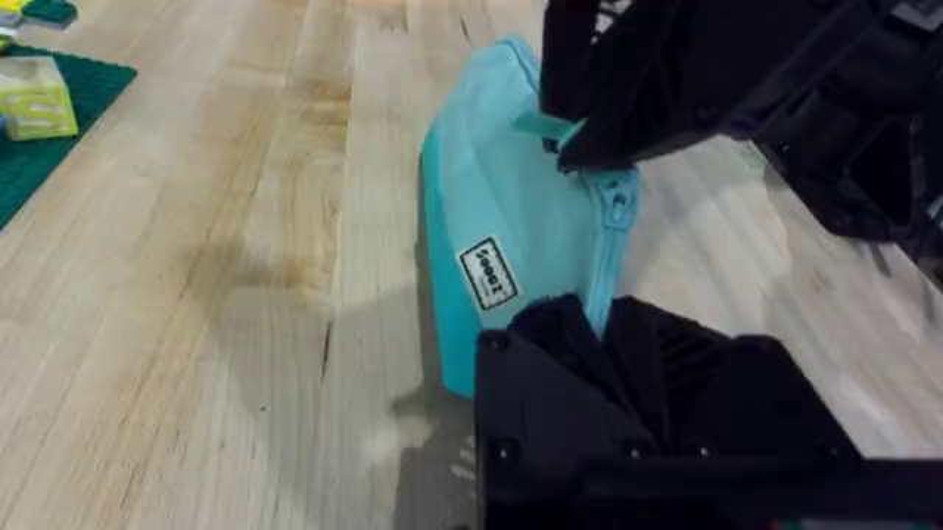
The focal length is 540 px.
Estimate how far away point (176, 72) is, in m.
0.359
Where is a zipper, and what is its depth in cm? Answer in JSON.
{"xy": [607, 243], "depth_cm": 18.9}
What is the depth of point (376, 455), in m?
0.211
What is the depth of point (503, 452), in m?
0.126
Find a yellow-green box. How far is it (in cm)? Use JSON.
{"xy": [33, 97], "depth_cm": 26.5}
